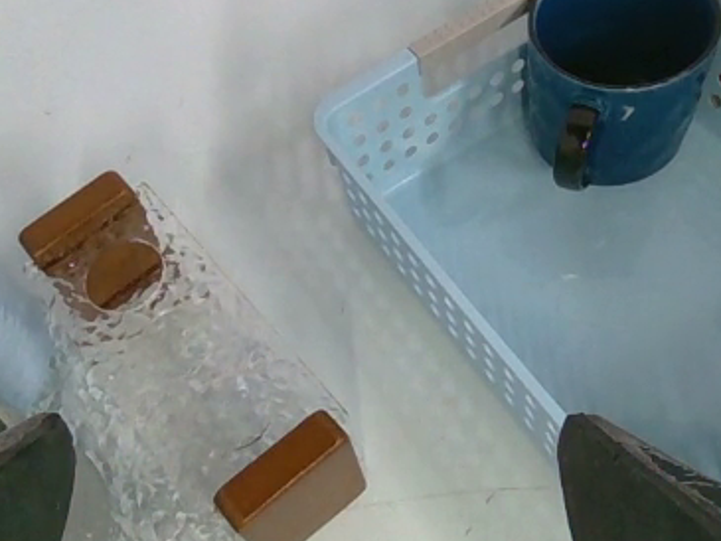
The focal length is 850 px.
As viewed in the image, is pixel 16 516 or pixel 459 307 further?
pixel 459 307

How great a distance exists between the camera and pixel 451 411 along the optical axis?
424mm

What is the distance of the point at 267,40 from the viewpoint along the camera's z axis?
22.30 inches

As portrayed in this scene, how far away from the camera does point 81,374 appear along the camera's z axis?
0.45 metres

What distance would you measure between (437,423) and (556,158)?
0.460 ft

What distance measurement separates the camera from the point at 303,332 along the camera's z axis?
45.6cm

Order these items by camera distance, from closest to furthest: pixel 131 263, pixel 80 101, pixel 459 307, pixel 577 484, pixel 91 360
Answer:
1. pixel 577 484
2. pixel 459 307
3. pixel 131 263
4. pixel 91 360
5. pixel 80 101

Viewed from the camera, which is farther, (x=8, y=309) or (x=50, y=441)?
(x=8, y=309)

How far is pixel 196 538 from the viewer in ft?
1.32

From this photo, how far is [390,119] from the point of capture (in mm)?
452

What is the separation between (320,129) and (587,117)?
12.5 centimetres

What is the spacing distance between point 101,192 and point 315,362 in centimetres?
13.9

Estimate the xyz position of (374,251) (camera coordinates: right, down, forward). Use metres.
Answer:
(0.007, -0.010, 0.475)

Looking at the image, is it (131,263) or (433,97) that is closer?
(131,263)

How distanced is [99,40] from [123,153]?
0.337 ft

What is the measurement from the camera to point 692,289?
1.446ft

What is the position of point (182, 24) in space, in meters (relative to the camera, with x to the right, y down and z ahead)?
(-0.122, -0.166, 0.584)

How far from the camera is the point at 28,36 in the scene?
59.5 centimetres

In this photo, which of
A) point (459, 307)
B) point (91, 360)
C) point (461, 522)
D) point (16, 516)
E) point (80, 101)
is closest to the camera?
point (16, 516)

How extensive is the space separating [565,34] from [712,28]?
76 mm

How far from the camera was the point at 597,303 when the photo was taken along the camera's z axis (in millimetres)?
443

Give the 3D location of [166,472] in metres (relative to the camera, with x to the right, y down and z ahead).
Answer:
(-0.099, 0.103, 0.422)

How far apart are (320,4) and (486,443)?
32.0 cm
